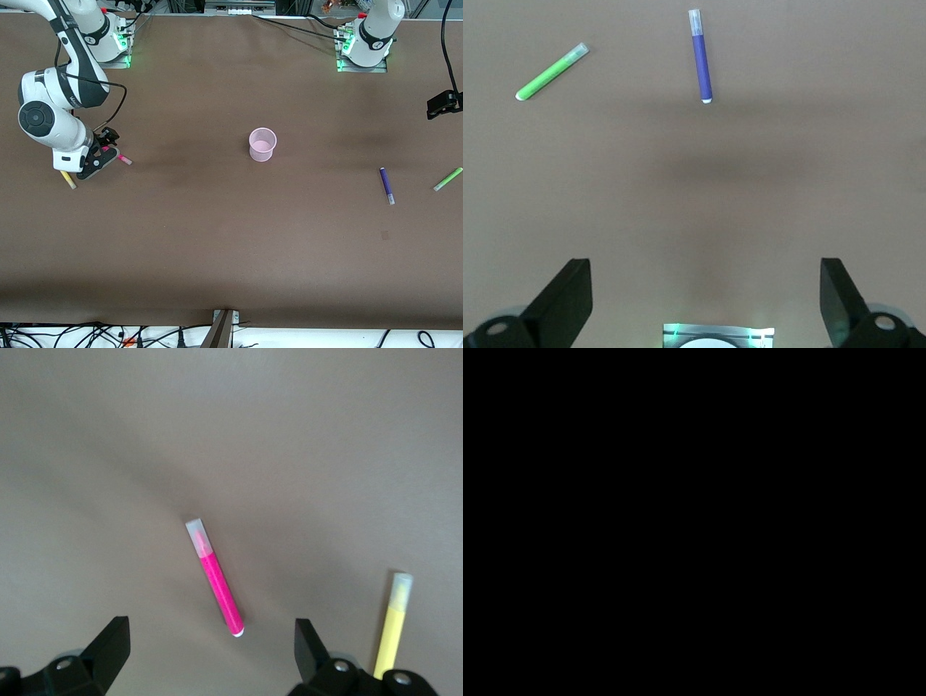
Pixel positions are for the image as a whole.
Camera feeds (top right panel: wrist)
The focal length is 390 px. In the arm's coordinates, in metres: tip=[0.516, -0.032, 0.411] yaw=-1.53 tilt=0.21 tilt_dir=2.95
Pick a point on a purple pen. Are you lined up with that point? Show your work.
Purple pen: at (700, 56)
Going straight down, the gripper lands at: (738, 79)
Offset right in the picture: about -0.051 m
Offset up in the picture: about 0.034 m
Picture right, in the arm's axes = (cos(yaw), sin(yaw)) = (cos(-1.53), sin(-1.53)) = (0.041, -0.999)
Picture up, in the arm's axes = (-sin(yaw), cos(yaw)) = (0.999, 0.041)
Move = offset right * picture right + offset up * picture up = -0.051 * (0.041, -0.999) + 0.034 * (0.999, 0.041) = (0.032, 0.052) m
Target = tip + move = (0.516, -0.032) + (0.032, 0.052) = (0.548, 0.020) m
Distance to move = sqrt(0.032^2 + 0.052^2) = 0.061 m
Lined up (within 0.02 m)? 0.061 >= 0.02, so no
